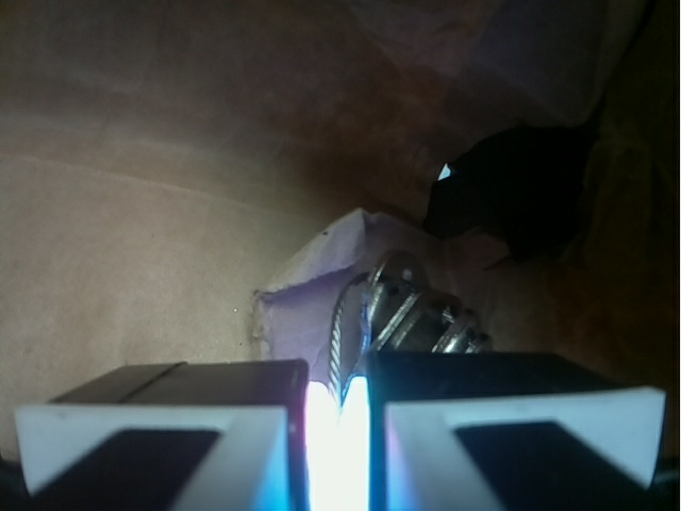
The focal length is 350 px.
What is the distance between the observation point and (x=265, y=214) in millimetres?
89

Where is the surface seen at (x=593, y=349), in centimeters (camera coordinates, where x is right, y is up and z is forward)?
(5.9, -1.9, 7.3)

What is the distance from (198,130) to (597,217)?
0.091m

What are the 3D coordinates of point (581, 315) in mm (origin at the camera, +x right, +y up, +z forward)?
(57, -12, 74)

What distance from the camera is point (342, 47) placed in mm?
77

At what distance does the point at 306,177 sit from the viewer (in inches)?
3.82

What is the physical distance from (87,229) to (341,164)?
0.065 meters

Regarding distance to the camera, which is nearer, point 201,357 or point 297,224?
point 201,357

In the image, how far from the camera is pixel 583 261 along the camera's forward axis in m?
0.070

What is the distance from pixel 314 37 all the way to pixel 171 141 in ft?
0.140

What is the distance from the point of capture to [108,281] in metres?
0.069

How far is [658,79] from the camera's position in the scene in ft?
0.136

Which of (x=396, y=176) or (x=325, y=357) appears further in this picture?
(x=396, y=176)

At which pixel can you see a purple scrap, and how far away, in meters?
[303, 293], 0.074 meters

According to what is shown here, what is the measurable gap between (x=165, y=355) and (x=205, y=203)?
0.037 metres

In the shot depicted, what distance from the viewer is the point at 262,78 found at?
0.086m

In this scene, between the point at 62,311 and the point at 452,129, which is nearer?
the point at 62,311

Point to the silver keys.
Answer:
(414, 315)

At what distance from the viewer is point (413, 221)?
0.099 m
